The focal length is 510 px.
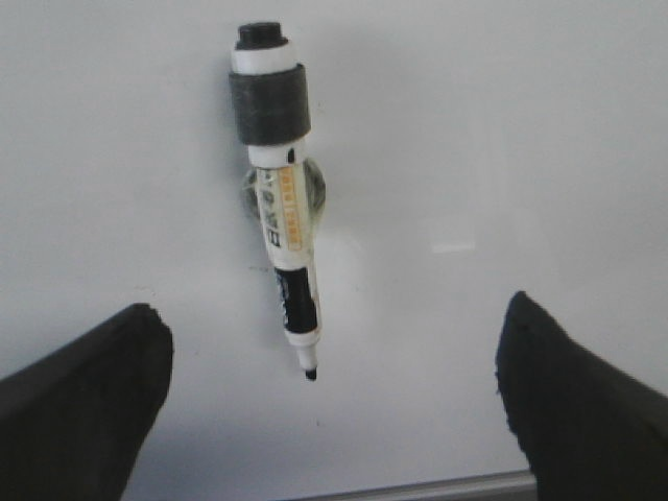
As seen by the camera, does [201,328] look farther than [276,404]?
No

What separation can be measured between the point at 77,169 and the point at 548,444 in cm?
17.3

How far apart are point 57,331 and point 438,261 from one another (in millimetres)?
167

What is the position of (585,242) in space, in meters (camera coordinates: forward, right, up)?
(0.227, 0.110, -0.007)

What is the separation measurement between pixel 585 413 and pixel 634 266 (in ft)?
0.618

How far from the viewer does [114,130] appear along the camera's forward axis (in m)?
0.182

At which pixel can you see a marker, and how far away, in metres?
[280, 209], 0.170 metres

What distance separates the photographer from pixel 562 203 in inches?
8.50

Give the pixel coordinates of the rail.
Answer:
[438, 486]

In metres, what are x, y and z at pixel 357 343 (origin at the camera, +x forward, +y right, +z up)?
(0.243, 0.011, -0.055)

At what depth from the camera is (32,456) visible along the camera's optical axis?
0.071 meters

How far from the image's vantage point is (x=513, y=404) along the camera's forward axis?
9.8 centimetres

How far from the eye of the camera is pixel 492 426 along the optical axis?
282 millimetres

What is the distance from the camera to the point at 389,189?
0.205 meters

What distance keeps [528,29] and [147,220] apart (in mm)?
157

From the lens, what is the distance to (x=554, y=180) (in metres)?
0.210

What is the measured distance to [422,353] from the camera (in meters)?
0.250

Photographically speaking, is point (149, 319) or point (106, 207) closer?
point (149, 319)

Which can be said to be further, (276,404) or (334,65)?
(276,404)
